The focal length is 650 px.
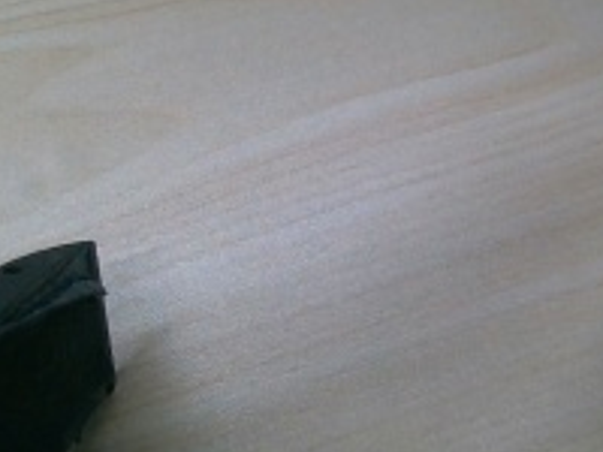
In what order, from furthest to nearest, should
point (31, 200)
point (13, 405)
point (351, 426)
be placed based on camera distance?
point (31, 200)
point (351, 426)
point (13, 405)

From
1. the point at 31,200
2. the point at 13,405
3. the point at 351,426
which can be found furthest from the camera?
the point at 31,200

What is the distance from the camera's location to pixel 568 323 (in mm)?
96

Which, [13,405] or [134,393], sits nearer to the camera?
[13,405]

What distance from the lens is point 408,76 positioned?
121mm

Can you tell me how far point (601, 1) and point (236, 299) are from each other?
9.4 centimetres

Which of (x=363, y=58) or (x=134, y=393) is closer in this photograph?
(x=134, y=393)

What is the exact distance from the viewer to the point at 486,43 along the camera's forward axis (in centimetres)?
12.4

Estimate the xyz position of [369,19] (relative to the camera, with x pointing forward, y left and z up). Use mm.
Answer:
(129, -14, 41)

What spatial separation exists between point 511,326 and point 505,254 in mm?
12

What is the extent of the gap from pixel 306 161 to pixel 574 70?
0.054 metres

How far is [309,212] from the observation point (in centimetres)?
10.9

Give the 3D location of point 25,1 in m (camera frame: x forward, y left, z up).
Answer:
(0.136, 0.055, 0.045)

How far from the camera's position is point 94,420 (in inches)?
3.74

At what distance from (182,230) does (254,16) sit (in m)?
0.049

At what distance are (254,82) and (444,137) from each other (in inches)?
1.44

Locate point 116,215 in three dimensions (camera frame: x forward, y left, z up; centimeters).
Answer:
(11.1, 3.0, 0.2)

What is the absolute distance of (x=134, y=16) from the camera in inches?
5.22

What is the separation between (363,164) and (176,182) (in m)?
0.032

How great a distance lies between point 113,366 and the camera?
0.093 meters

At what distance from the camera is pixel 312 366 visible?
96 millimetres

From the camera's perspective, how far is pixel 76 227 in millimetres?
110

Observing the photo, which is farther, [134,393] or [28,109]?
[28,109]
